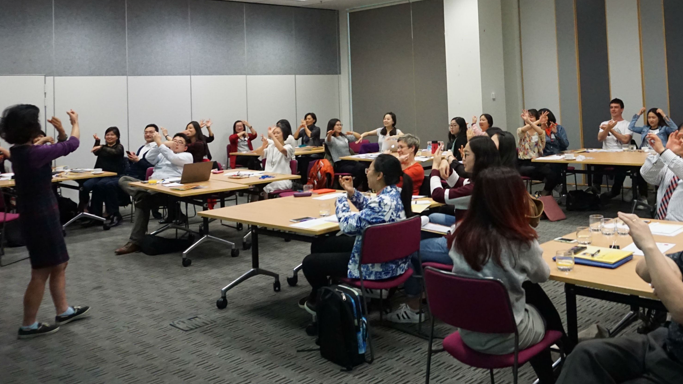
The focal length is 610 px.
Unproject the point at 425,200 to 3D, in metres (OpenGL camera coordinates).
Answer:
(0.68, -0.07, -4.91)

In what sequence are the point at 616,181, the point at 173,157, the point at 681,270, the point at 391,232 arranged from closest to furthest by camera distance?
the point at 681,270 < the point at 391,232 < the point at 173,157 < the point at 616,181

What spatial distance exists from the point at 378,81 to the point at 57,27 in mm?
6069

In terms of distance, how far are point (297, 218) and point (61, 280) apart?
1.73 meters

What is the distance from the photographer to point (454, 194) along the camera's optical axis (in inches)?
171

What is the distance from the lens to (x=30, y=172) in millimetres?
4081

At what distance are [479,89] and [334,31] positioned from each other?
4137 mm

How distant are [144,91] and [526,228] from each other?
9009 millimetres

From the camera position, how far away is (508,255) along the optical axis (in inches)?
102

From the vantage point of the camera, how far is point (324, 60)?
12950mm

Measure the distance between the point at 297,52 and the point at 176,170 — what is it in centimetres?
574

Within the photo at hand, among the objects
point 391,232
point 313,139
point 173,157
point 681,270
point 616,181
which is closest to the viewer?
point 681,270

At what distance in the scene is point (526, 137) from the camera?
27.3ft

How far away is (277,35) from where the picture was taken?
12.1 m

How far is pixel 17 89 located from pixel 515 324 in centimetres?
890

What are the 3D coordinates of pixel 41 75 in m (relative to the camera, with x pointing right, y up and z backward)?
(-4.57, 1.77, -9.33)

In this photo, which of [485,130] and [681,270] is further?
[485,130]

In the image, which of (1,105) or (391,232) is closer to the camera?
(391,232)

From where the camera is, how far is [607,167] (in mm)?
8126

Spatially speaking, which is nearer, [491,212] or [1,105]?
[491,212]

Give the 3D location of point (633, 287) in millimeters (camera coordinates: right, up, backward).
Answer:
(1178, -386, -2457)

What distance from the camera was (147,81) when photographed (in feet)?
34.1

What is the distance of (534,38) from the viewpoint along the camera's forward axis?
10.5m
